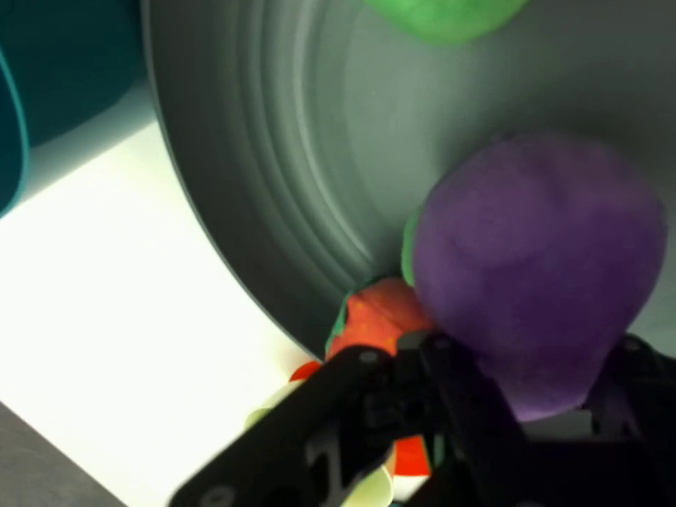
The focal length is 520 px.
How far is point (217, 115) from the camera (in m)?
0.178
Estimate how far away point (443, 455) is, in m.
0.105
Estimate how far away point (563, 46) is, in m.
0.151
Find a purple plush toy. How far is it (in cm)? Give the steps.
Position in the image: (539, 232)
Edge pixels: (456, 338), (643, 181)
Span in pixels = √((643 - 456)² + (338 - 181)²) = 244 px
True span ≈ 5.8 cm
Depth = focal length · true span / span in pixels = 520 · 5.8 / 244 = 12.4 cm
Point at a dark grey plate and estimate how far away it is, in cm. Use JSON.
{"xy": [384, 140], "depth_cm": 18.3}
